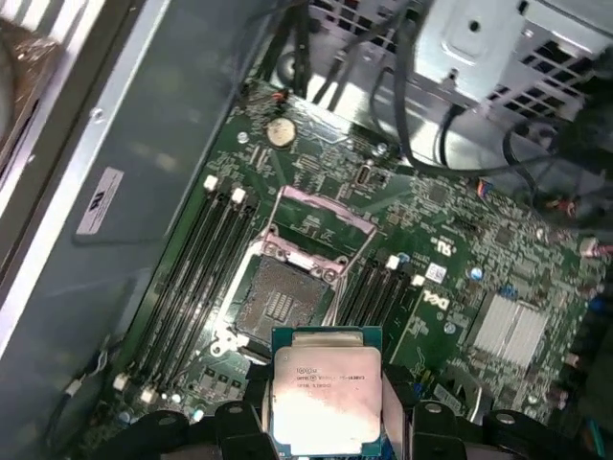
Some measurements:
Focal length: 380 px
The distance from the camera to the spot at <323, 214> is 27.7 cm.
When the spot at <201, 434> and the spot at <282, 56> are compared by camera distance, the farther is the spot at <282, 56>.
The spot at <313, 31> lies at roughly 29.3 cm from the camera.
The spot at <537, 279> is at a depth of 28.3 cm.
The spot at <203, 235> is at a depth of 27.0 cm.
